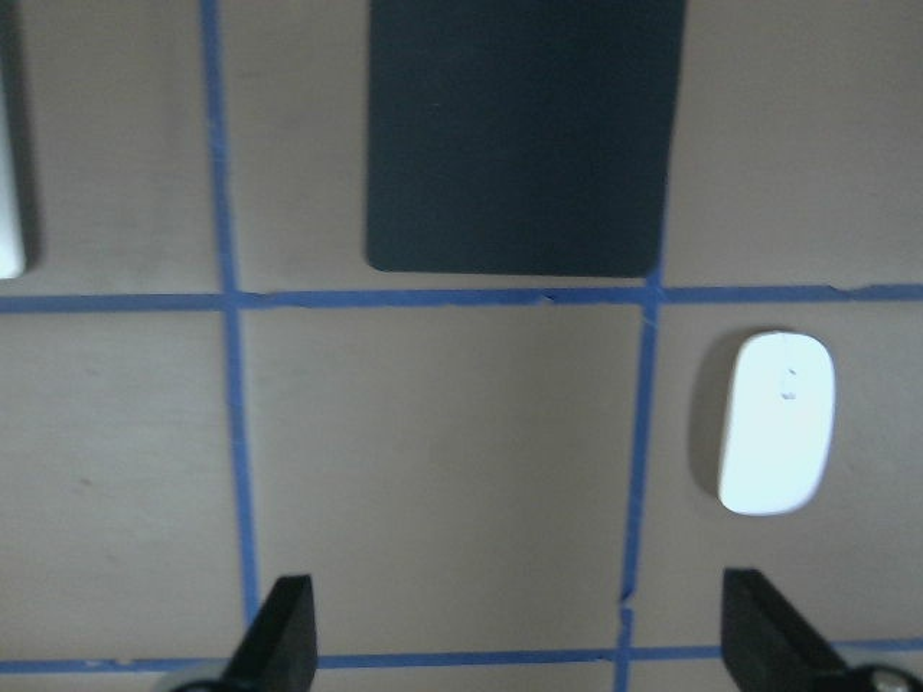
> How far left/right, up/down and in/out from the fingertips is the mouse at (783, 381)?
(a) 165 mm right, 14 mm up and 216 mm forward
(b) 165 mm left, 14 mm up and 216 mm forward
a
